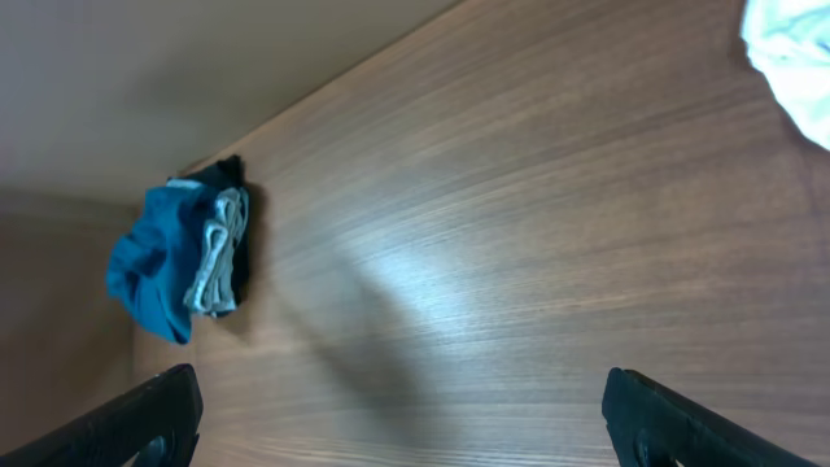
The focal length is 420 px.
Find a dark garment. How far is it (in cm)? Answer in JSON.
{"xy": [157, 253], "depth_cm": 66.5}
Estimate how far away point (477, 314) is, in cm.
45.2
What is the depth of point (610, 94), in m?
0.404
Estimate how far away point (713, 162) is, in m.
0.351
